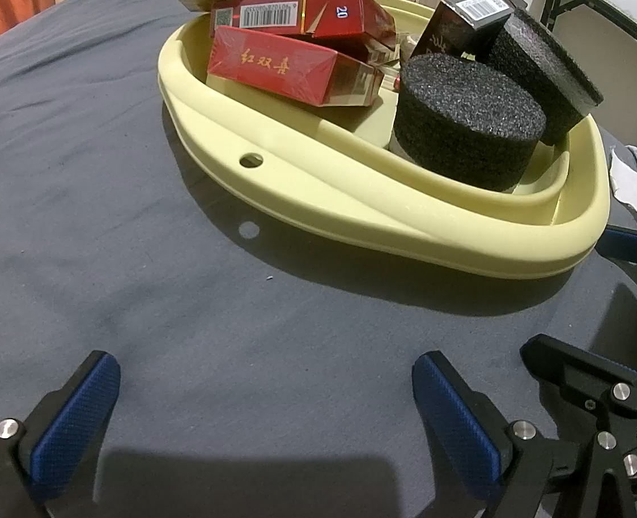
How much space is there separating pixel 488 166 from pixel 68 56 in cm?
33.6

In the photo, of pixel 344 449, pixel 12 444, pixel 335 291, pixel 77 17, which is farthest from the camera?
pixel 77 17

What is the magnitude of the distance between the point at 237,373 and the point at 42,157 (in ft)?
0.547

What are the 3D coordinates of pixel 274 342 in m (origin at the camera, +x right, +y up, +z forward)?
(-0.014, -0.028, 0.115)

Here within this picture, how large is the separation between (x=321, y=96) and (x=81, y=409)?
0.132 metres

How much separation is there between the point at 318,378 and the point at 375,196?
6.1 cm

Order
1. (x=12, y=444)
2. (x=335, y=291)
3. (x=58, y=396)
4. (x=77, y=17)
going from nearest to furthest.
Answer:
(x=12, y=444) → (x=58, y=396) → (x=335, y=291) → (x=77, y=17)

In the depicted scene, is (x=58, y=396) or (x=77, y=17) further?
(x=77, y=17)

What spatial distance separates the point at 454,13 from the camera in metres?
0.129

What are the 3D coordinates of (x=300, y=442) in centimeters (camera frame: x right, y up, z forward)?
(-0.4, -5.7, 9.8)

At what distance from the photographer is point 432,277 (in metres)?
0.138

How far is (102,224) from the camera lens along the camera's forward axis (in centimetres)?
13.0

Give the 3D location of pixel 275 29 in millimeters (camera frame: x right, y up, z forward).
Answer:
(-17, 113, 145)

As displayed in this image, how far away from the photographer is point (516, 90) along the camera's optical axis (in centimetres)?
13.2

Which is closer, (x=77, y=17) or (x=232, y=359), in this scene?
(x=232, y=359)

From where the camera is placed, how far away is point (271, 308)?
0.399 ft

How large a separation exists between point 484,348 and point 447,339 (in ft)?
0.056

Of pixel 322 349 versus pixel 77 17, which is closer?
pixel 322 349

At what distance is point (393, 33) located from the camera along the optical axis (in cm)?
16.4

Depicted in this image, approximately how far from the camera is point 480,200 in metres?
0.122

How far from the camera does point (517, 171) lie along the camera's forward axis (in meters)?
0.130

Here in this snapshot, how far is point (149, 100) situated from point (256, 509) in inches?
8.58

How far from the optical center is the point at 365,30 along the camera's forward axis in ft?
0.432
